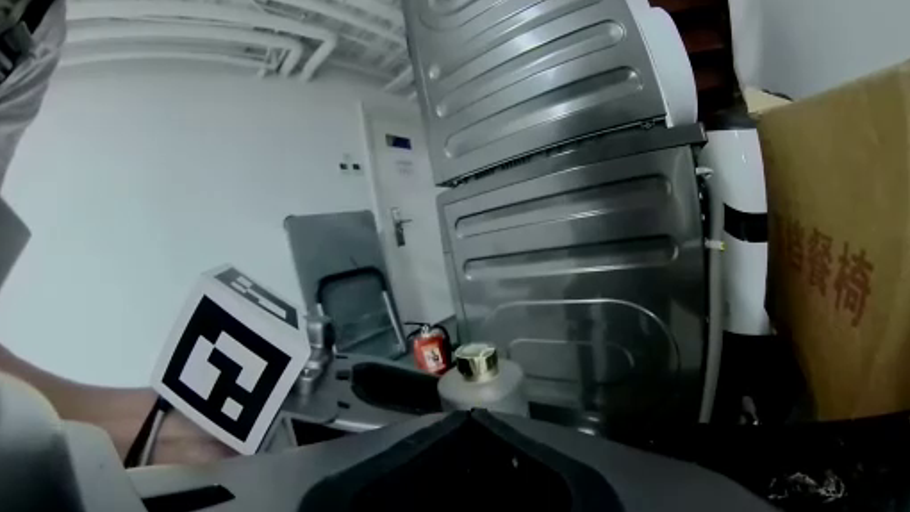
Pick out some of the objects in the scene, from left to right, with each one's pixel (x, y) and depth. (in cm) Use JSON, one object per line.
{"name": "white door", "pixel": [405, 193], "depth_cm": 231.6}
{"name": "red bottle", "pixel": [430, 345], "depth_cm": 94.9}
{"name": "white plastic bottle", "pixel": [480, 379], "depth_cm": 18.5}
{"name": "metal appliance panel", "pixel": [584, 266], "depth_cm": 43.5}

